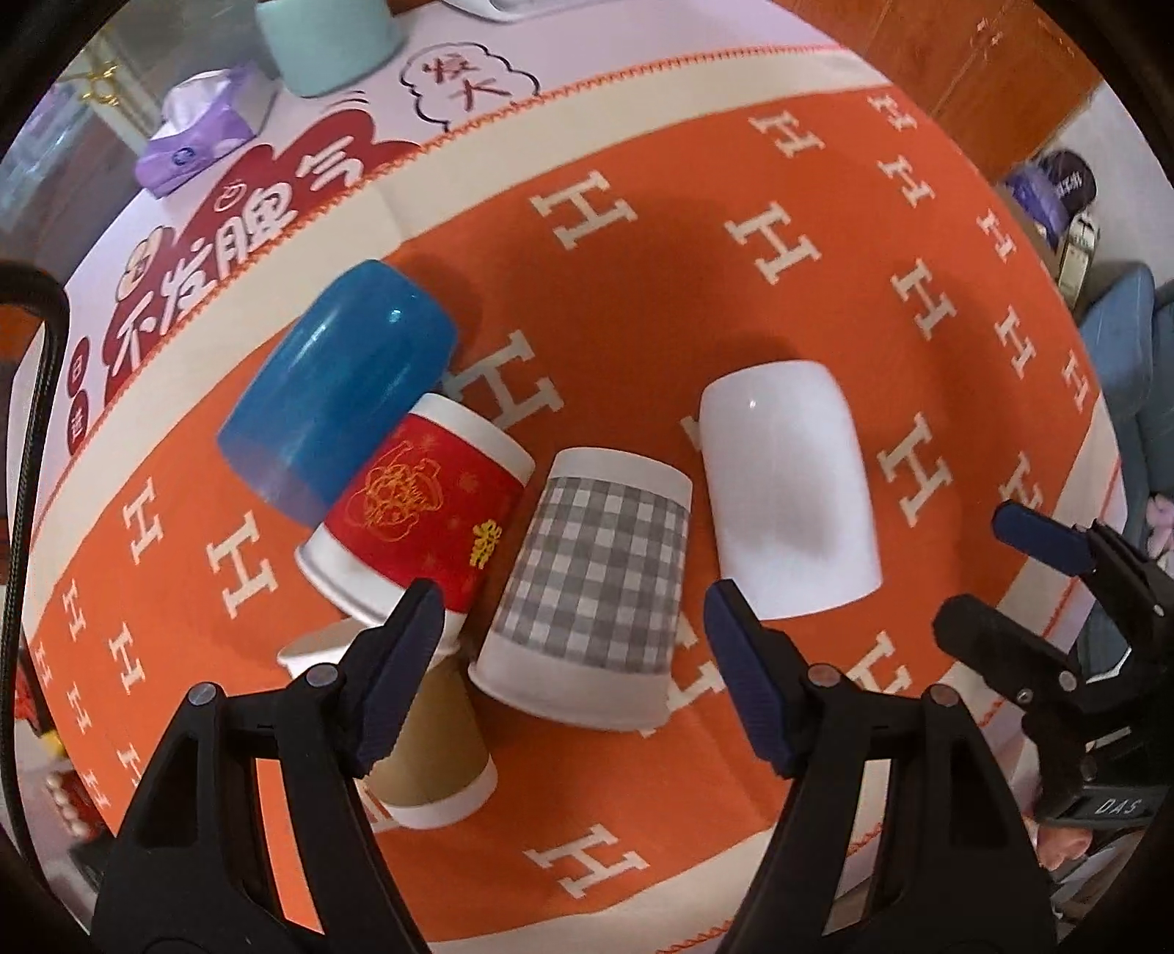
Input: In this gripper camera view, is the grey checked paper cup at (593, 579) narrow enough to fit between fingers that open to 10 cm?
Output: Yes
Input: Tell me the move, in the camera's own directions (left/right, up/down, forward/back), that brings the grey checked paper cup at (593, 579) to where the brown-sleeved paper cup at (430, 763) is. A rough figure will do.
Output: 6 cm to the left, 7 cm down and 0 cm back
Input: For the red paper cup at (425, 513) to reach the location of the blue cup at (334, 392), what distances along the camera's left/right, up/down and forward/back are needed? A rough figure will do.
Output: 4 cm to the left, 4 cm up and 1 cm forward
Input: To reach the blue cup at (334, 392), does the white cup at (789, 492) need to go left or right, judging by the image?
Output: Left
